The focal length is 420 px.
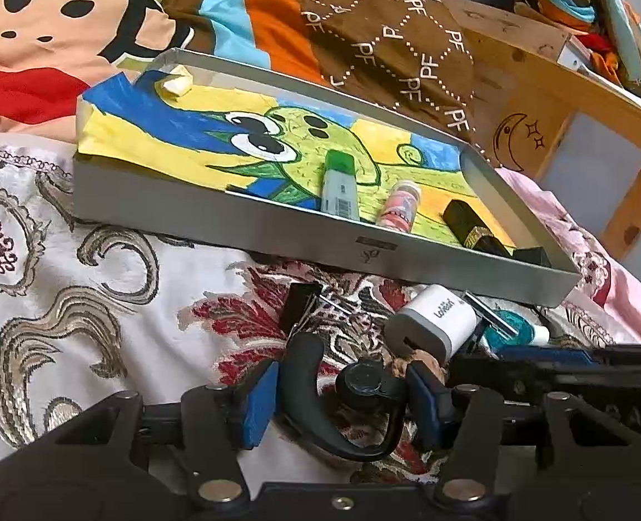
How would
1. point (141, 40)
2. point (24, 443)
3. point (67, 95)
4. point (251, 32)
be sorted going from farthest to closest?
1. point (251, 32)
2. point (141, 40)
3. point (67, 95)
4. point (24, 443)

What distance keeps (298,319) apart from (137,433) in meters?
0.12

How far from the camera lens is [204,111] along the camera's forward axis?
35.3 centimetres

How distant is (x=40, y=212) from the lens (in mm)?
198

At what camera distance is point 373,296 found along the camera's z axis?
0.24 m

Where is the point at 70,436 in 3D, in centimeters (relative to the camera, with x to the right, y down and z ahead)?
(-5.4, 3.7, 7.1)

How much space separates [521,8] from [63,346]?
2.822ft

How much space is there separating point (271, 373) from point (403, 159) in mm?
345

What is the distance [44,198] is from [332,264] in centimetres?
17.9

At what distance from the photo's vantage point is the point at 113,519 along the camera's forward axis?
0.05 m

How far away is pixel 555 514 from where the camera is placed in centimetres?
4.6

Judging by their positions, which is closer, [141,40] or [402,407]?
[402,407]

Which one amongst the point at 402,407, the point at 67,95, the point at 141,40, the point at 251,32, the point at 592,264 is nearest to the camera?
the point at 402,407

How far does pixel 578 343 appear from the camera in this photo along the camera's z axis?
0.26 metres

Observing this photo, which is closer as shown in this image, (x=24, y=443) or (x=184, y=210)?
(x=24, y=443)

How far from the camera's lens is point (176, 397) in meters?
0.13

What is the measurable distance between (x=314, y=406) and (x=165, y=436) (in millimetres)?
60

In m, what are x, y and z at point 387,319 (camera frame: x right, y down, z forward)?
(0.036, 0.032, 0.224)

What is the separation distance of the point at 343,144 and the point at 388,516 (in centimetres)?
37.5

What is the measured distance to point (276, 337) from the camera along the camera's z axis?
0.620 ft

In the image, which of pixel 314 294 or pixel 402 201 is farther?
pixel 402 201

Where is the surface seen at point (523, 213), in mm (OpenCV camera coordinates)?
(194, -46, 364)

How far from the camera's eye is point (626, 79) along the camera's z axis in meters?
0.59
